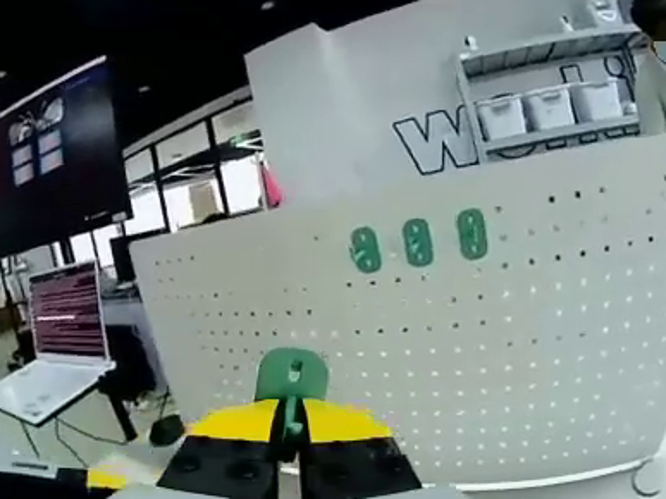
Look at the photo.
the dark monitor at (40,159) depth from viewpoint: 56.2 cm.
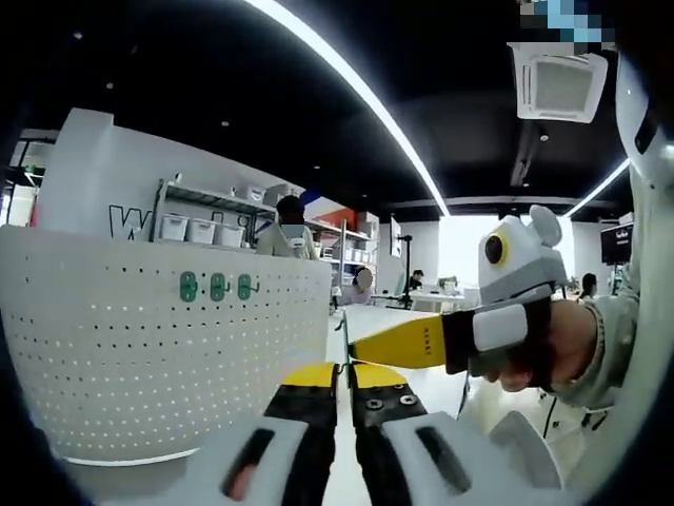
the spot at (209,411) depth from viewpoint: 26.5 cm.
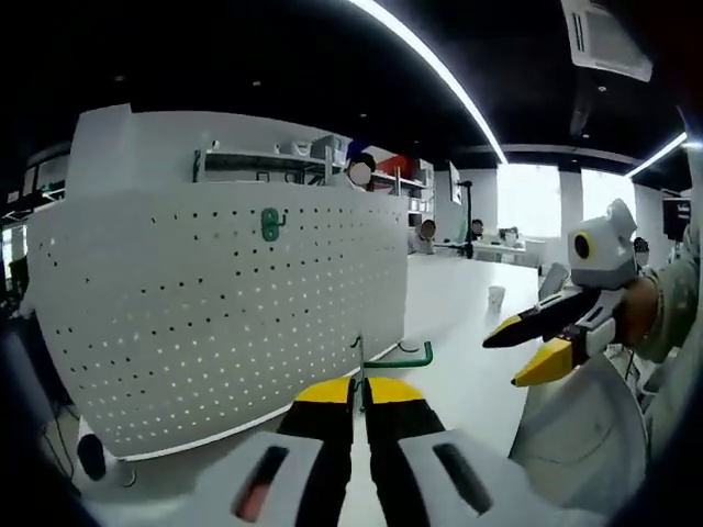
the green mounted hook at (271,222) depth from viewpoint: 29.2 cm.
